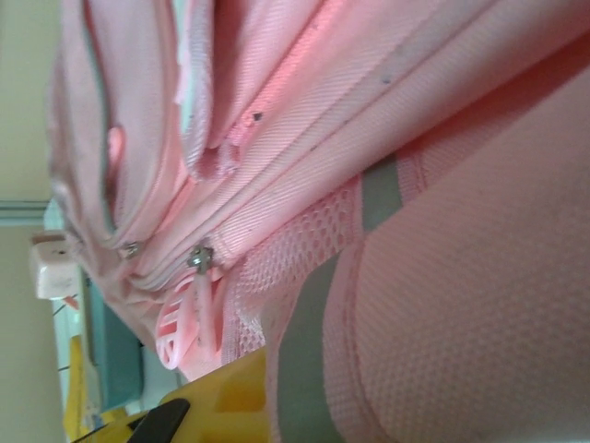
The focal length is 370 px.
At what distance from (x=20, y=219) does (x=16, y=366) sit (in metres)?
0.283

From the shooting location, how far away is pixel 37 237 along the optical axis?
497 millimetres

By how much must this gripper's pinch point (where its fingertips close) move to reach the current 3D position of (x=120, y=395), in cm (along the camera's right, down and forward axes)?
(-17.7, 13.6, 27.0)

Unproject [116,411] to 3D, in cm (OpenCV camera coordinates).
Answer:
(-19.3, 20.1, 39.0)

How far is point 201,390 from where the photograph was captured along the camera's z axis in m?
0.068

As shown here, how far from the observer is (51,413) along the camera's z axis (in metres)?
0.652

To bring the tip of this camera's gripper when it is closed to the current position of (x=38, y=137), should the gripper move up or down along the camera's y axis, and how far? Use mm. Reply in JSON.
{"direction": "up", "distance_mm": 165}

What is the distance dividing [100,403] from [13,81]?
0.382 meters

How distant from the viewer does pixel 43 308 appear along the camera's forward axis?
2.307ft

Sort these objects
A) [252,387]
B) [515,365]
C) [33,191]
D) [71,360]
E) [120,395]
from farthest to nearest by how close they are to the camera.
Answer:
[33,191], [71,360], [120,395], [252,387], [515,365]

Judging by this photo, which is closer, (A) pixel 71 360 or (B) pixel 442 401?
(B) pixel 442 401

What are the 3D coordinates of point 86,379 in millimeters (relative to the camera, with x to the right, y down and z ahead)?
(-219, 162, 379)

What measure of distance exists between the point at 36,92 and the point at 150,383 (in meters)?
0.381

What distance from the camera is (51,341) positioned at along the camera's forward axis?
690 mm

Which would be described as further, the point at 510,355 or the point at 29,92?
the point at 29,92

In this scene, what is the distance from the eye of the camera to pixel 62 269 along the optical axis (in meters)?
0.475

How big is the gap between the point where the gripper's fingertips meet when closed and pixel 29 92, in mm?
528

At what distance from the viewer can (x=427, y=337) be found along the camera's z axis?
55 mm

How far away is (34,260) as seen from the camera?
48.5 centimetres

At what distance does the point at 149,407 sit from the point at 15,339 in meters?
0.483

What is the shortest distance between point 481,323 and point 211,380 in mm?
50

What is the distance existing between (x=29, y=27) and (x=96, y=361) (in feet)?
1.133

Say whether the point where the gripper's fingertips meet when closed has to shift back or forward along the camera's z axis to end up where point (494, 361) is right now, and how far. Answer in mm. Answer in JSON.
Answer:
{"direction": "back", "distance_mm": 43}

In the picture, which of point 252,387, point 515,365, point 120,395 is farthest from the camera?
point 120,395

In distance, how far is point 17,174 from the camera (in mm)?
624

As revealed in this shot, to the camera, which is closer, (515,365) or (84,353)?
(515,365)

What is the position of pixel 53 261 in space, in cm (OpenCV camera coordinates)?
(-31.3, 4.7, 46.9)
